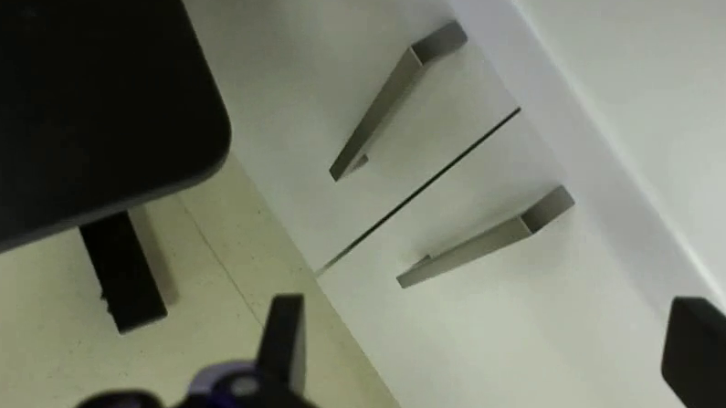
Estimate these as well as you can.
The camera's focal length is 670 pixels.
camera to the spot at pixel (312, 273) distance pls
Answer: roughly 116.8 centimetres
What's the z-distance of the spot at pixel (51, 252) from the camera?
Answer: roughly 100.2 centimetres
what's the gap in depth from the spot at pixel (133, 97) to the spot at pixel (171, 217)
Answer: roughly 83.1 centimetres
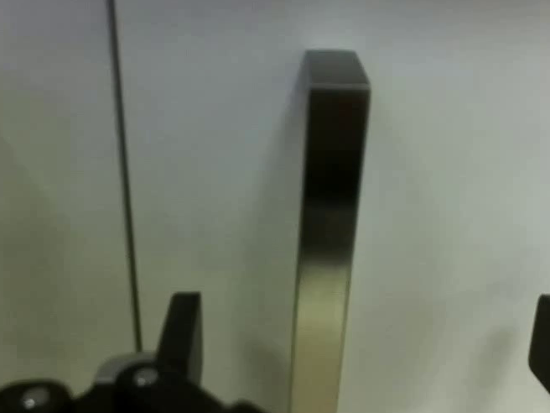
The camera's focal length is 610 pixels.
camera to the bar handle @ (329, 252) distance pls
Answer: roughly 14.0 centimetres
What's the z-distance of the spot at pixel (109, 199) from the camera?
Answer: roughly 16.6 centimetres
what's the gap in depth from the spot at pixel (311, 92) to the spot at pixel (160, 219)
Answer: roughly 4.3 centimetres
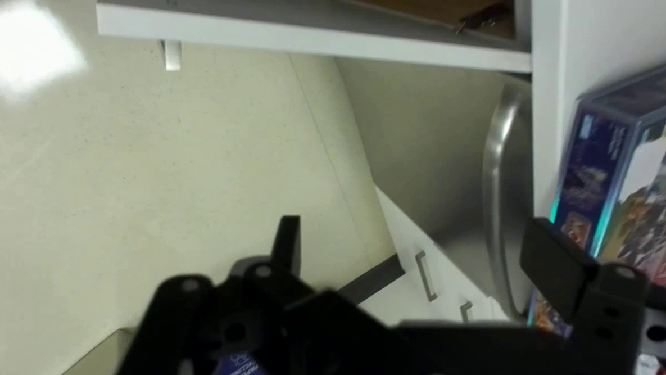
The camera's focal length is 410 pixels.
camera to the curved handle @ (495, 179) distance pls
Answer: roughly 58.8 centimetres
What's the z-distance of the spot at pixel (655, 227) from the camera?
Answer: roughly 51.6 centimetres
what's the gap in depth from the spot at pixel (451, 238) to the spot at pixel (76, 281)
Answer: roughly 34.8 centimetres
